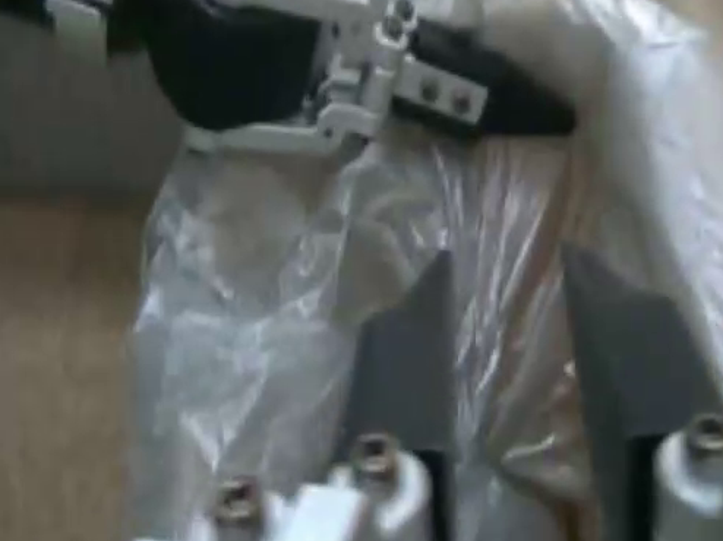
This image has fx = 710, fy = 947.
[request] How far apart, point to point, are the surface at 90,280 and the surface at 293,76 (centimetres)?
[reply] 52.5
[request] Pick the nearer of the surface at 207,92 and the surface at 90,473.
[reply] surface at 207,92
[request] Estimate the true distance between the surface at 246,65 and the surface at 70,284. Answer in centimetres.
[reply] 52.3
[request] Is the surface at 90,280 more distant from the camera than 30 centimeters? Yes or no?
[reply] yes
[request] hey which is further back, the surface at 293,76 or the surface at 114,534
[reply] surface at 114,534
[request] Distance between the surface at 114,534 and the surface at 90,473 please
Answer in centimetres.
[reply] 4.3
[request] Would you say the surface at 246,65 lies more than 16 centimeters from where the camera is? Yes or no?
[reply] yes
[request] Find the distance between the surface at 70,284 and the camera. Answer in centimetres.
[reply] 67.6
